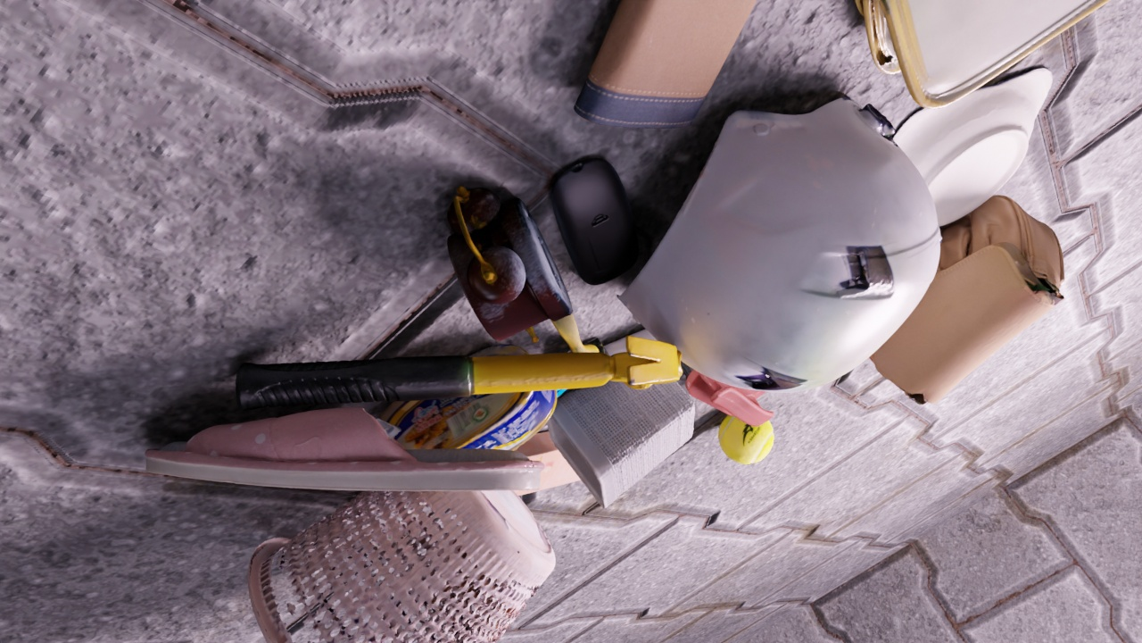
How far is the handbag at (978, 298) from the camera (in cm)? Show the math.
Opposite edges: (875, 368), (1049, 227)
True size across the line of sight: about 21.9 cm
Size in pixels = sqrt((1049 - 875)^2 + (368 - 227)^2) = 224 px
Focal length: about 820 px
Depth = focal length * true size / size in pixels = 820 * 21.9 / 224 = 80.2 cm
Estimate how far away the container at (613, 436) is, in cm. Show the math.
Opposite edges: (572, 469), (677, 383)
True size across the line of sight: about 12.6 cm
Size in pixels = sqrt((677 - 572)^2 + (469 - 383)^2) = 136 px
Depth = focal length * true size / size in pixels = 820 * 12.6 / 136 = 76.0 cm
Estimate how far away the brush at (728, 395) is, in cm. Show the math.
Opposite edges: (685, 385), (772, 414)
True size across the line of sight: about 9.3 cm
Size in pixels = sqrt((772 - 685)^2 + (414 - 385)^2) = 92 px
Depth = focal length * true size / size in pixels = 820 * 9.3 / 92 = 82.9 cm
